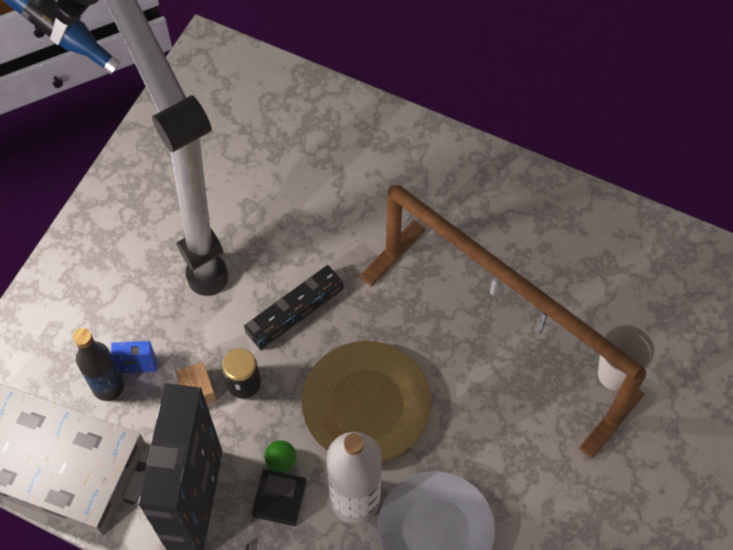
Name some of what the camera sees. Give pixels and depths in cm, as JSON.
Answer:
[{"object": "box", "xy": [182, 469], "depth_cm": 187.2}]

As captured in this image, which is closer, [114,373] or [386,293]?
[114,373]

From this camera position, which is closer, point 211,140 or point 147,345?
point 147,345

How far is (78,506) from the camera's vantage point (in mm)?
2118

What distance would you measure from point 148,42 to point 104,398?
0.703m

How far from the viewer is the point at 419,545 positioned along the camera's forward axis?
2.140 meters

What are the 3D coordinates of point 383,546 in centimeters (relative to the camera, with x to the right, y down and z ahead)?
(2.9, 46.5, 212.1)

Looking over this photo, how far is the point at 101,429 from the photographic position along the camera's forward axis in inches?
85.76

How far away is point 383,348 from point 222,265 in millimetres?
345

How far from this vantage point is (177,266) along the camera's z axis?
7.809ft

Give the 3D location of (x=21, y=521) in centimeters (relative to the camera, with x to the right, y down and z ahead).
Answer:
(-82.9, 59.2, 298.2)

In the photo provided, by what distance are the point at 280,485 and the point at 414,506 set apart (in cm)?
23.6

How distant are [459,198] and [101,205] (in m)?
0.704

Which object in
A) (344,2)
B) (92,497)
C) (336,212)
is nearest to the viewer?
(92,497)

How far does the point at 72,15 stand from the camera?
2133mm

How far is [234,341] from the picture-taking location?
7.584 ft

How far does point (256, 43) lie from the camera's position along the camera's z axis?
2611 millimetres

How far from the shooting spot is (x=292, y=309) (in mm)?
2301
